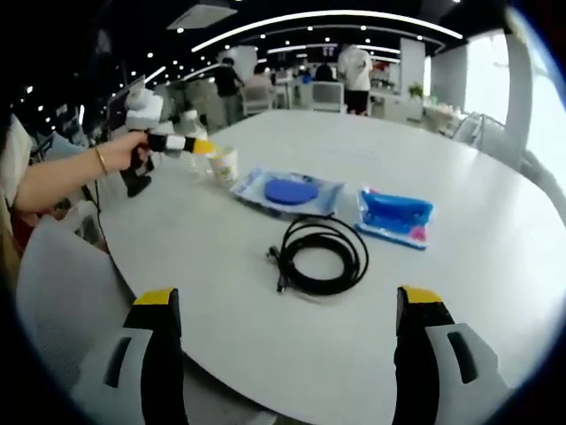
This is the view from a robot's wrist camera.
Operator: Distance between the cup at (224, 164) and the disc bag at (288, 190) please
Answer in cm.
Robot: approx 15.2 cm
Operator: How much is the distance from the blue packet at (394, 214) to the spot at pixel (248, 336) (cm)?
Robot: Looks like 27.5 cm.
Operator: What is the depth value of the cup at (224, 164) (cm)?
Robot: I'd say 37.7 cm.
Operator: What's the depth of the disc bag at (288, 190) in this frame (cm)?
Robot: It's about 35.6 cm away.
Operator: What depth does the camera see the blue packet at (394, 214) at (cm)?
Robot: Looks like 27.1 cm.
Operator: For the spot at pixel (267, 80) and the spot at pixel (158, 250), how much farther from the camera is the first (cm)?
Robot: Depth difference is 223.9 cm.
